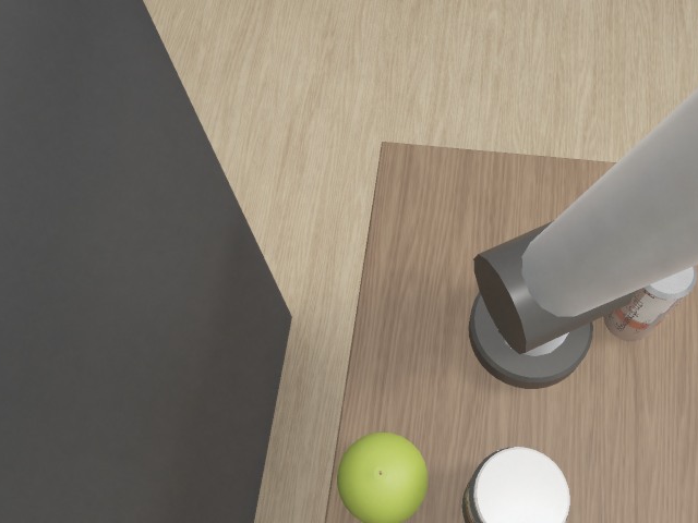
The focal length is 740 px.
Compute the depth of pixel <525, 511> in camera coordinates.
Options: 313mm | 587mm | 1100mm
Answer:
587mm
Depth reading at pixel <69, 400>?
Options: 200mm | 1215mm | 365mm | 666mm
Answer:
666mm
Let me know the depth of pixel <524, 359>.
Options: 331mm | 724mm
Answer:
724mm
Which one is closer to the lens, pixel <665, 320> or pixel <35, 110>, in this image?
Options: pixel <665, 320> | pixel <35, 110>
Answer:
pixel <35, 110>
